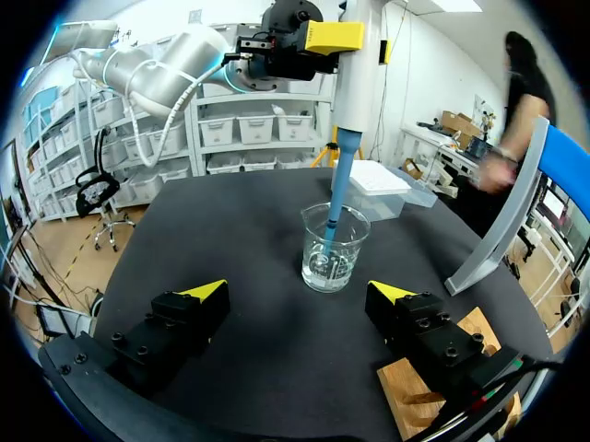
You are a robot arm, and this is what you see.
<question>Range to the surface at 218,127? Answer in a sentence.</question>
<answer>In camera coordinates, the surface at 218,127 has a depth of 1.334 m.</answer>
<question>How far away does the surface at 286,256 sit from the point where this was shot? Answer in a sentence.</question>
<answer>Relative to the camera, the surface at 286,256 sits at a depth of 0.249 m.</answer>
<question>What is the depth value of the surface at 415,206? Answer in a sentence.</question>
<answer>From the lens, the surface at 415,206 is about 0.371 m away.</answer>
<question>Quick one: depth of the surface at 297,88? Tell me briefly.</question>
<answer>The depth of the surface at 297,88 is 1.321 m.</answer>
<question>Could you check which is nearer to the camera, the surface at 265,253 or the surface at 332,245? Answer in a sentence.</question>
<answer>Weighing the surface at 265,253 against the surface at 332,245 for camera distance, the nearer is the surface at 332,245.</answer>
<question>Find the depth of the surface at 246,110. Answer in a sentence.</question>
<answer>The distance between the lens and the surface at 246,110 is 1.601 m.</answer>
